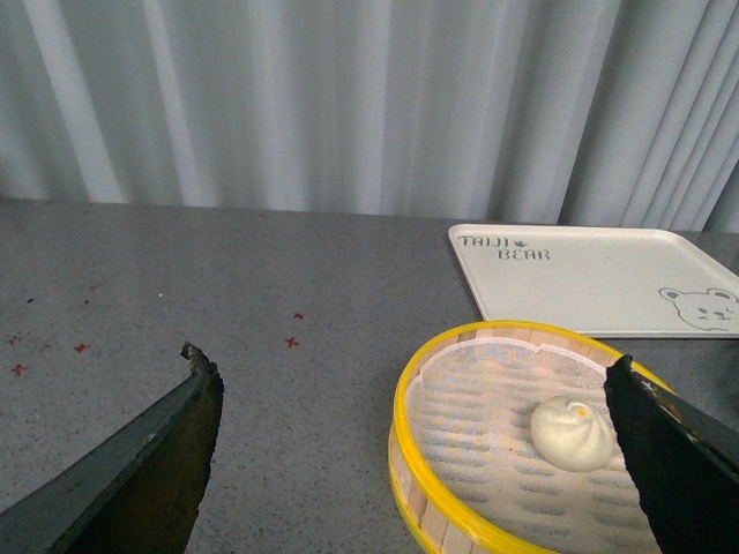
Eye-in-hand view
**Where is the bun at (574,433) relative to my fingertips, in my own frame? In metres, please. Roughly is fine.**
Estimate: 0.14 meters to the right, 0.19 meters down and 0.16 meters forward.

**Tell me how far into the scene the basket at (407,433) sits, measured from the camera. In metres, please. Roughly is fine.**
It's about 0.29 meters away.

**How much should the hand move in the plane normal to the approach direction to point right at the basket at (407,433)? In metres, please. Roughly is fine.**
The in-plane displacement from the gripper axis to the basket at (407,433) amounts to 0.02 meters to the right and 0.16 meters down.

